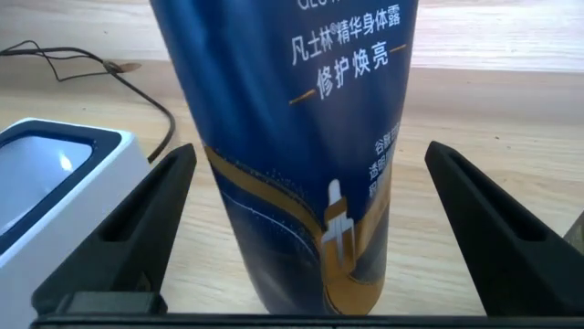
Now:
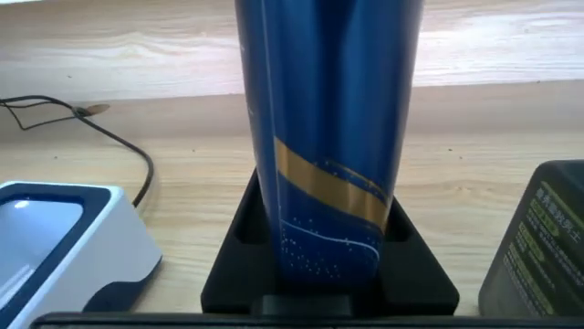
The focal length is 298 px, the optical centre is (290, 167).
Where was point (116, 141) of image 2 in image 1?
[144, 98]
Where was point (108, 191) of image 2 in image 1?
[119, 135]
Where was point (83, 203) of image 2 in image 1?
[93, 145]
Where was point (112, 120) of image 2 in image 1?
[143, 78]
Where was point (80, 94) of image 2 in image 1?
[115, 51]
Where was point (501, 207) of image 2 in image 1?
[553, 206]
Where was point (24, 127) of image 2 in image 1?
[59, 78]
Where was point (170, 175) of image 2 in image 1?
[189, 135]
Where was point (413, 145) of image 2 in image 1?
[454, 129]
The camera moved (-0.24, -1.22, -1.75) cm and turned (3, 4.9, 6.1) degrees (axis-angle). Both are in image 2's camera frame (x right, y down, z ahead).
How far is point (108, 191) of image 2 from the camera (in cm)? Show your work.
Same point in image 1: (119, 135)
Lens distortion: small
With the camera's turn undone = (119, 135) rotated by (-3, -4.9, -6.1) degrees = (82, 170)
Disparity in x = 82 - 108 = -26 px
Pixels from centre = 82 - 290 = -208 px
Depth = (focal length · move right - pixels from centre · move ahead) / disparity = (298 · (-0.24) - (-208) · (-1.75)) / (-26) = (-71.52 - 364) / (-26) = -435.52 / (-26) = 16.8 cm
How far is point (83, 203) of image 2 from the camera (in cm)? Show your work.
Same point in image 1: (93, 145)
Lens distortion: small
With the camera's turn undone = (93, 145) rotated by (-3, -4.9, -6.1) degrees = (54, 183)
Disparity in x = 54 - 83 = -29 px
Pixels from centre = 54 - 290 = -236 px
Depth = (focal length · move right - pixels from centre · move ahead) / disparity = (298 · (-0.24) - (-236) · (-1.75)) / (-29) = (-71.52 - 413) / (-29) = -484.52 / (-29) = 16.7 cm
